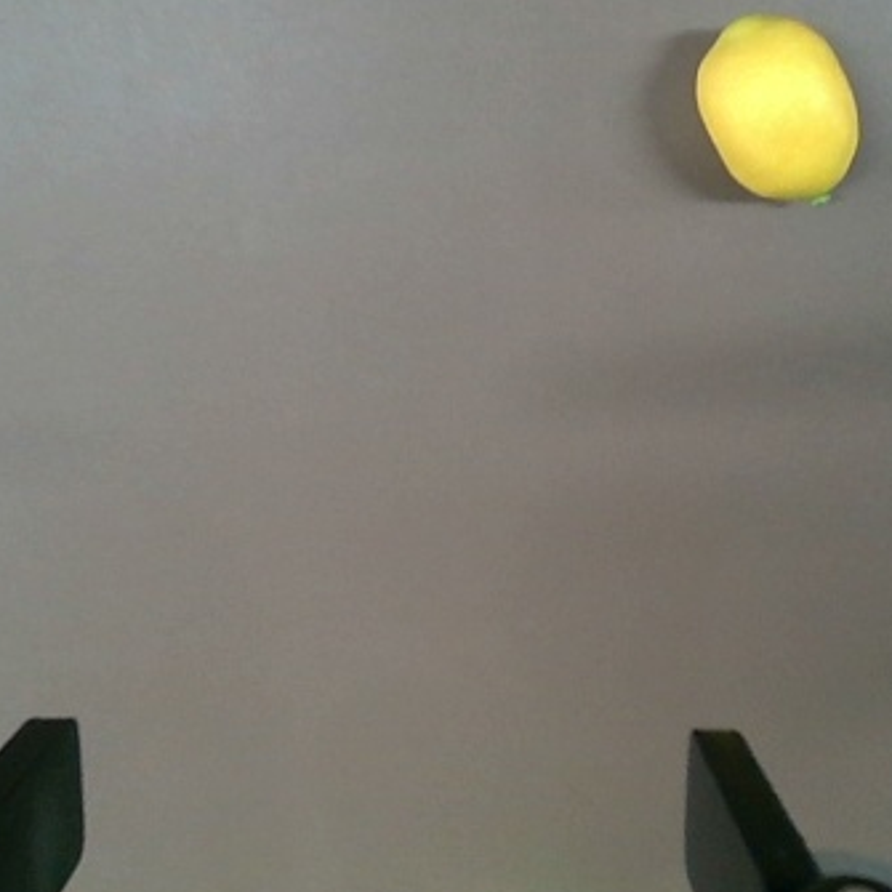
How wide is the lemon at [776, 99], for grasping purposes? In centimeters, please. Reply in plain English. Answer: Approximately 6.1 cm.
Work out how far the lemon at [776, 99] is from the camera's viewpoint. In centimeters, please. Reply in plain English. Answer: The depth is 43.5 cm.
Can you estimate how long the lemon at [776, 99] is? In centimeters, please. Reply in plain English. Answer: Best guess, 8.7 cm.
